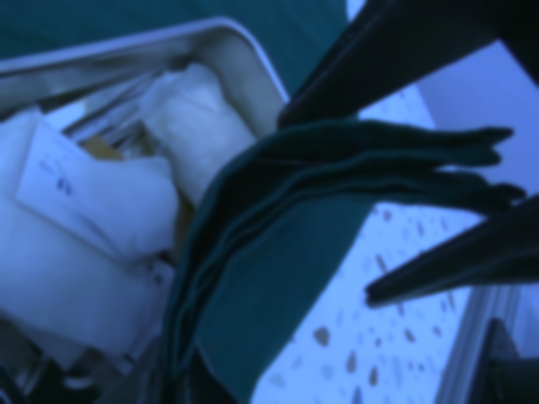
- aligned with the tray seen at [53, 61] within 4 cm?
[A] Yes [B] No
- B
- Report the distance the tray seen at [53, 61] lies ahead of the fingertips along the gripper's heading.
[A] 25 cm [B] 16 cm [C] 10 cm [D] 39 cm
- C
